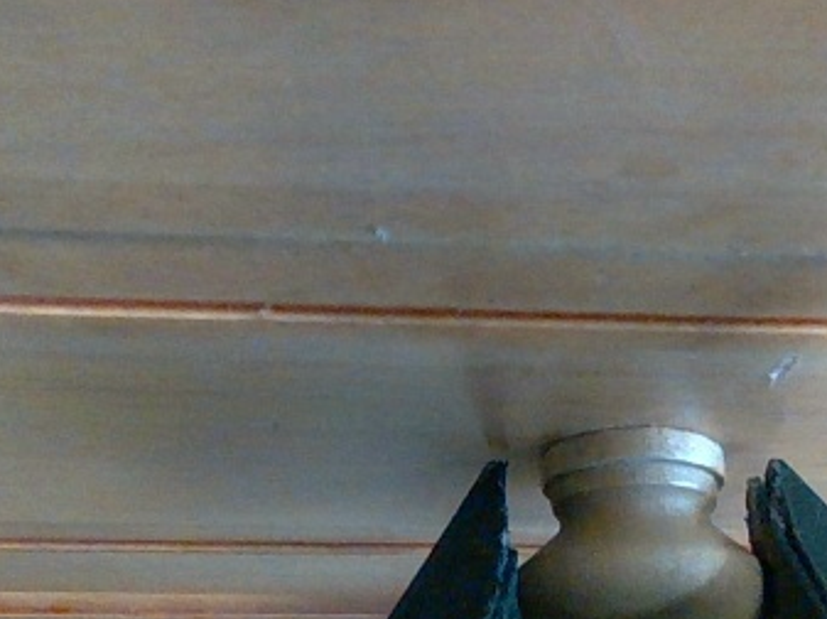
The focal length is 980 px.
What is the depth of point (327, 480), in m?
0.097
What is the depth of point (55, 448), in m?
0.086
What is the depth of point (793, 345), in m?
0.072
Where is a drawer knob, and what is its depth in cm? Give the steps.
Location: (641, 556)
Edges: (541, 548), (749, 548)
Size in the image = 749 − 541 = 208 px
Real size ≈ 1.9 cm
Distance = focal length × real size / size in the image = 980 × 1.9 / 208 = 9.0 cm
